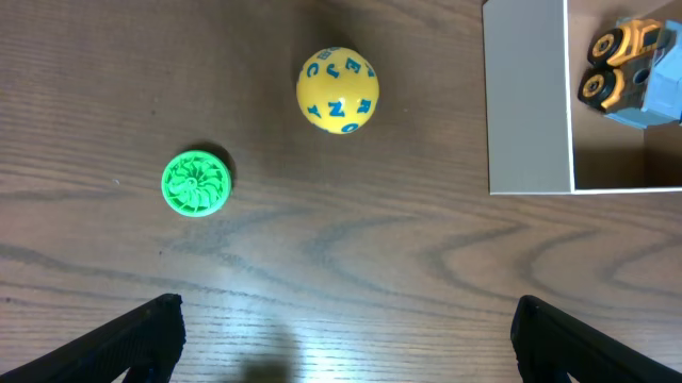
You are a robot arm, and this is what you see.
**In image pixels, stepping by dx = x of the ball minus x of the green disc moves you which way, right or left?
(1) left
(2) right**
2

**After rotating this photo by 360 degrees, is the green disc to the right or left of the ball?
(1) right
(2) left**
2

